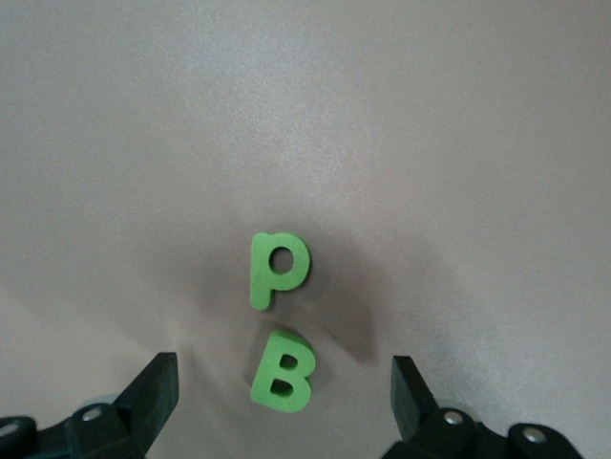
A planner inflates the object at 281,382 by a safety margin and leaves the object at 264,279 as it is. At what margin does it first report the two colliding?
~1 cm.
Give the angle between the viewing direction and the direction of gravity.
~3 deg.
